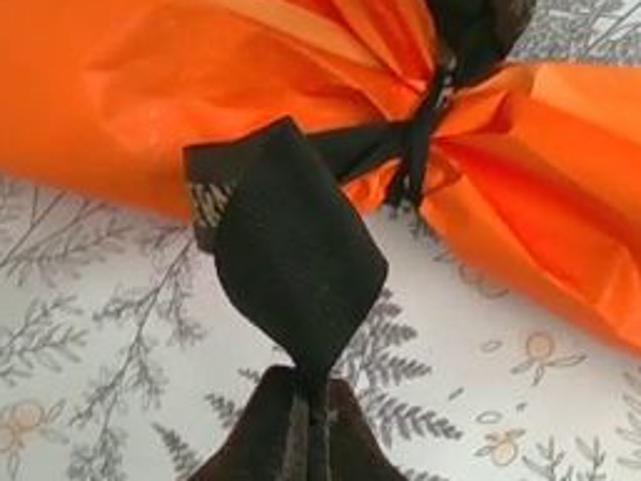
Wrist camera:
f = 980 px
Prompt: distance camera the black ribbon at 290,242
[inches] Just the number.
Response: 5

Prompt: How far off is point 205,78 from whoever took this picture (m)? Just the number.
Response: 0.28

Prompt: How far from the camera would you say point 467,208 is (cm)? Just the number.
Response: 27

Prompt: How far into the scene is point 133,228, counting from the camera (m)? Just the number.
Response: 0.31

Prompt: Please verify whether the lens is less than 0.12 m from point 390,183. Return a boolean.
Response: False

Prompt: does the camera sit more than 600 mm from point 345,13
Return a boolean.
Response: False

